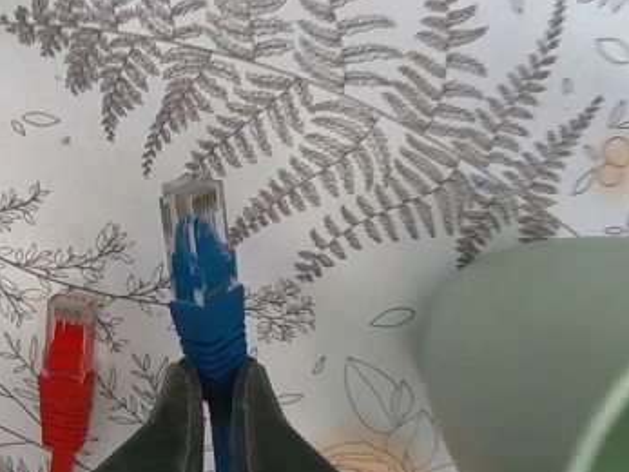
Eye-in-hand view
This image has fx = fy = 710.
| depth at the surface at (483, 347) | 0.15 m |
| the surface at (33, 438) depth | 0.19 m |
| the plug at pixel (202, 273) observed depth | 0.14 m |
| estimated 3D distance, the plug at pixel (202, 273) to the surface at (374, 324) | 0.08 m |
